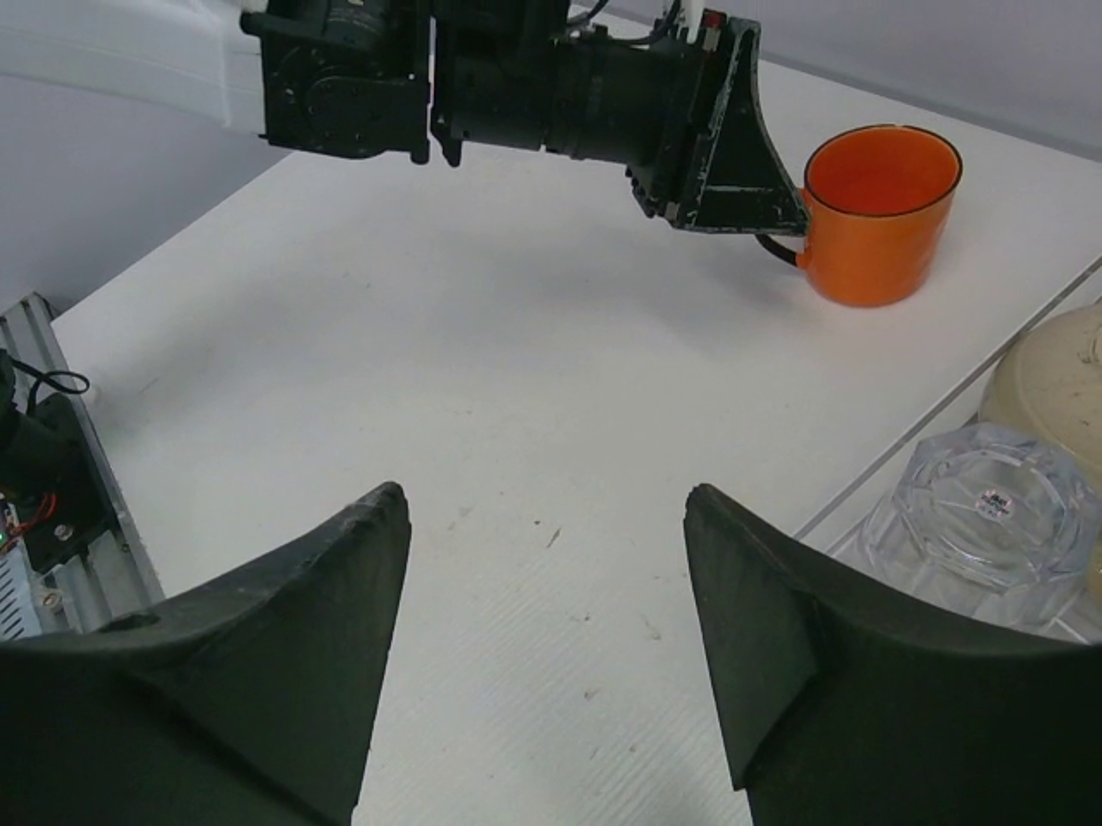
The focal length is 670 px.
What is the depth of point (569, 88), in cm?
31.1
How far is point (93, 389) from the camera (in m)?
0.64
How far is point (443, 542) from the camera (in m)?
0.45
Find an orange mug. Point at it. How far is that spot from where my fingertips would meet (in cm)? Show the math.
Where the fingertips would meet: pixel (547, 497), depth ≈ 14.9 cm
Orange mug: pixel (879, 190), depth ≈ 45.3 cm
Forward = object depth − fingertip depth = 45.3 − 14.9 = 30.4 cm
Right of the fingertips ≈ 22.3 cm
Down from the fingertips ≈ -17.3 cm
Distance = √(forward² + right² + down²) = √(30.4² + 22.3² + (-17.3)²) = 41.5 cm
